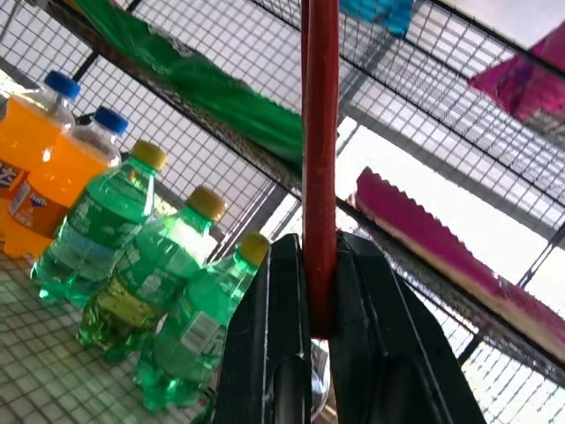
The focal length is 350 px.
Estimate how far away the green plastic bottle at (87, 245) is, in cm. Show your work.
Actual size ≈ 16.4 cm
Opposite edges: (49, 302), (155, 146)
Apparent size = √((155 − 49)² + (302 − 146)²) = 189 px
Distance = focal length × actual size ÷ apparent size = 350 × 16.4 ÷ 189 = 30.4 cm
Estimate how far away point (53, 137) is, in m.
0.328
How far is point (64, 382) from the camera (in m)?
0.241
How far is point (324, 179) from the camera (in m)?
0.078
